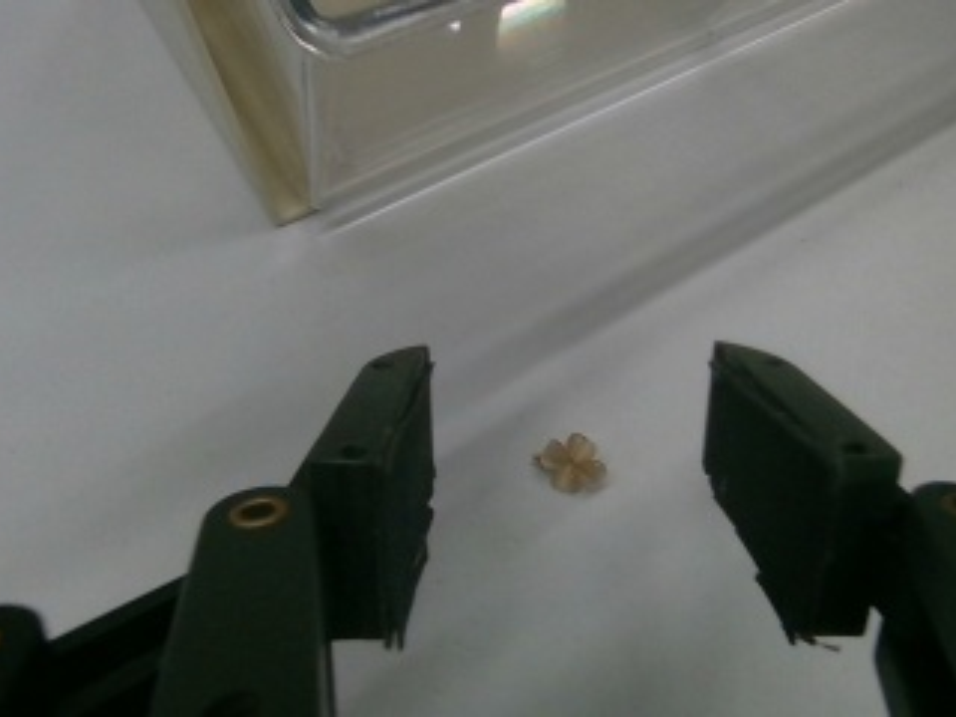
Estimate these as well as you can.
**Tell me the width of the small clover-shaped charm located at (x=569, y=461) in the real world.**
0.01 metres

